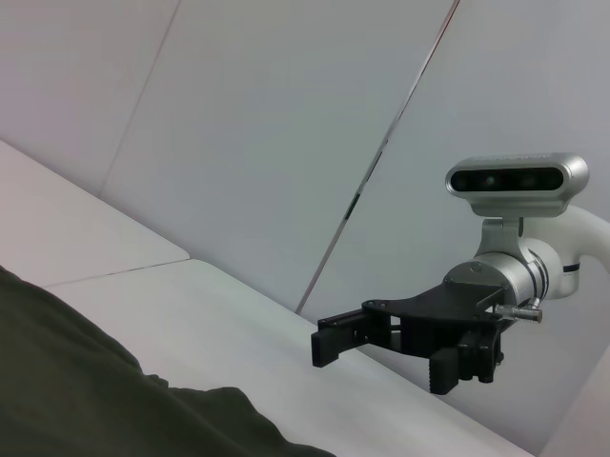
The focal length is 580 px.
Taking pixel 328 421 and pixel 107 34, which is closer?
pixel 328 421

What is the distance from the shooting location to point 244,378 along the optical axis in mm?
562

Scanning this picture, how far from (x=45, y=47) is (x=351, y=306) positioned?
597mm

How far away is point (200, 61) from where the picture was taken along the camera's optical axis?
0.81 meters

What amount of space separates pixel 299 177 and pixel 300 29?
196 millimetres

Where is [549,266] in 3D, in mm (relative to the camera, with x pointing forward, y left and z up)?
(468, -200, -28)

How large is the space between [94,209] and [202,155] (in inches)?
6.65

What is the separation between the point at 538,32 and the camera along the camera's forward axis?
2.289 feet

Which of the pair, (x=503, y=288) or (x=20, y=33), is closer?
(x=503, y=288)

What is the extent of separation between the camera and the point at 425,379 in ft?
2.52

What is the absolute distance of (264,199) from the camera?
805 millimetres

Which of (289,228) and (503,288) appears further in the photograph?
(289,228)

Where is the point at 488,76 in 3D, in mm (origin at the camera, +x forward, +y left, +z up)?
(715, -232, 189)

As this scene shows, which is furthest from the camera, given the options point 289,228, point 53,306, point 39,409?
point 289,228

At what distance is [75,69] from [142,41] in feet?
0.38

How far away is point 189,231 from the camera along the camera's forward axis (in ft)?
2.75

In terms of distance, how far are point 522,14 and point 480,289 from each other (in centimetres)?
44.2

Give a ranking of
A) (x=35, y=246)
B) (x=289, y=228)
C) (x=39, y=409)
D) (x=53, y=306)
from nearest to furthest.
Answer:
(x=39, y=409) → (x=53, y=306) → (x=35, y=246) → (x=289, y=228)

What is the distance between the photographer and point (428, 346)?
1.235 ft

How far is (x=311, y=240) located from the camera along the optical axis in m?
0.79

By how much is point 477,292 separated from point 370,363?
1.249ft

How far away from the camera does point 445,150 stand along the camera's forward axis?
0.73 m

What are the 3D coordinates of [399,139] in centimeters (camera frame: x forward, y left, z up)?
(74.9, -13.0, 11.9)
